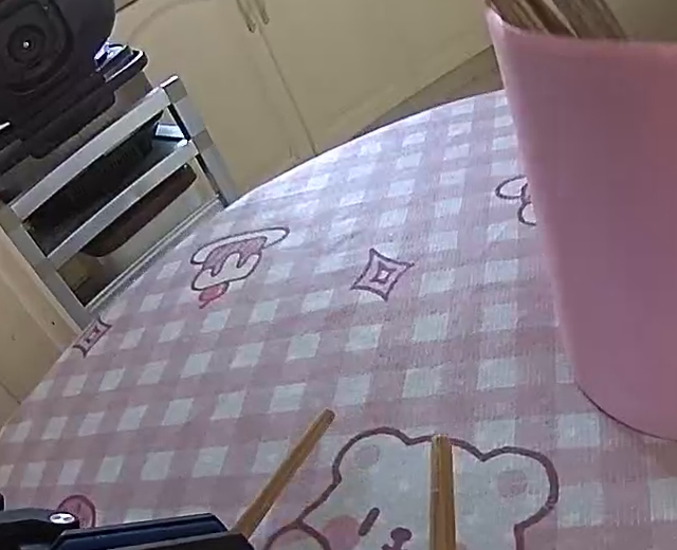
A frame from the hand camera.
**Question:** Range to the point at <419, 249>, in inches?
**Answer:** 10.1 inches

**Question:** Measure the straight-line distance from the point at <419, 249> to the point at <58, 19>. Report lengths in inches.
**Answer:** 26.9 inches

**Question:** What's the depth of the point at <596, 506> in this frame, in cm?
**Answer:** 14.6 centimeters

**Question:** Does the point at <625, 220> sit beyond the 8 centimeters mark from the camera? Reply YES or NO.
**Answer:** YES

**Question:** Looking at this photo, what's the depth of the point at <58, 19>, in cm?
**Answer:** 72.1 centimeters

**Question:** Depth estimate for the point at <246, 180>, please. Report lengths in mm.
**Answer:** 1706 millimeters

